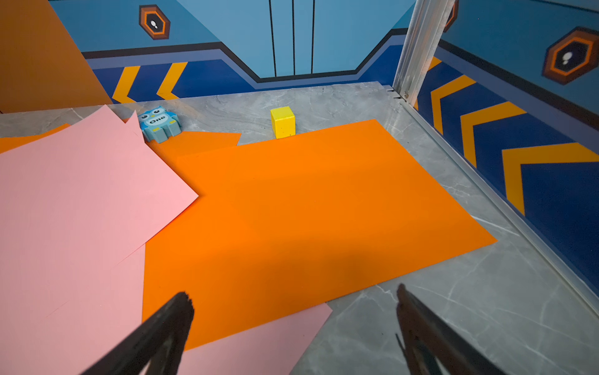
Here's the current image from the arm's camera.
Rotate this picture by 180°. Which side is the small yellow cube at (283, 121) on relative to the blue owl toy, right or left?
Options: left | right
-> left
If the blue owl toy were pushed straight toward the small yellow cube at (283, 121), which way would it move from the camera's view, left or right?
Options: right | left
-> right
